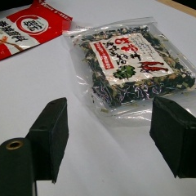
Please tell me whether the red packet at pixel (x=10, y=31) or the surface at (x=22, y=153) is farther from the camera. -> The red packet at pixel (x=10, y=31)
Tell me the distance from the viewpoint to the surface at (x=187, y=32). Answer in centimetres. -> 36 centimetres
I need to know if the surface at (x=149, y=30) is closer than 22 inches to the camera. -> Yes
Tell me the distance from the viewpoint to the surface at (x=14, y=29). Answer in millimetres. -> 374 millimetres
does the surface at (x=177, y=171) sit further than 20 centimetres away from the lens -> No
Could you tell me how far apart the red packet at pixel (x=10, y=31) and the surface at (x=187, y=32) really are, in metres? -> 0.36 metres
